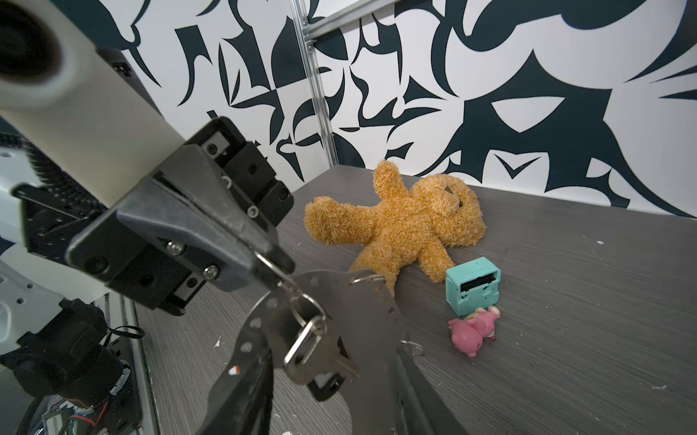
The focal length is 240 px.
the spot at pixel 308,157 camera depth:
92 cm.
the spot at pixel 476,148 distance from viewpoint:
59 cm.
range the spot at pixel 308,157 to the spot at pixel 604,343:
83 cm.
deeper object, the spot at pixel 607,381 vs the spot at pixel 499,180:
The spot at pixel 499,180.
